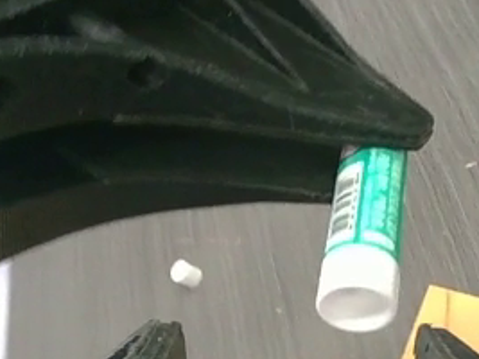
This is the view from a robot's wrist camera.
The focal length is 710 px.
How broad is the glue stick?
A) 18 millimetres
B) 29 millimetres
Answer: A
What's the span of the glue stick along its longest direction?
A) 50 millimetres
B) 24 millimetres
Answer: A
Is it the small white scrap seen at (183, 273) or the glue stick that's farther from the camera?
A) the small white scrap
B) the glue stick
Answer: A
